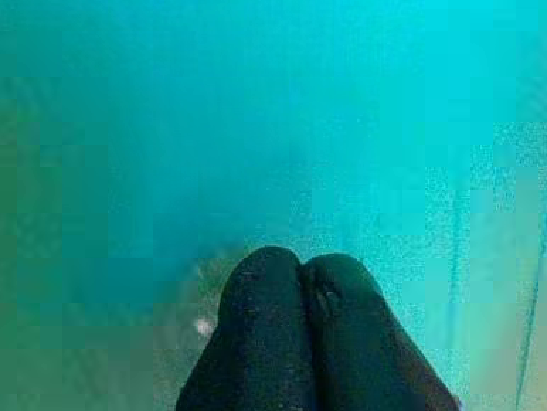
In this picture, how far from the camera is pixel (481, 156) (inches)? Approximately 6.7 inches.
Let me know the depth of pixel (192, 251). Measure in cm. It's about 9.7 centimetres away.
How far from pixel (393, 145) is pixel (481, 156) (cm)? About 5.1 centimetres.
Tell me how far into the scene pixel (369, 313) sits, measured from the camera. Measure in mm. About 74 millimetres from the camera.
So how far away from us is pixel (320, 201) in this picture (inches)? Estimated at 4.6 inches.
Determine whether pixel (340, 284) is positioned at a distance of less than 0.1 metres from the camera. Yes.
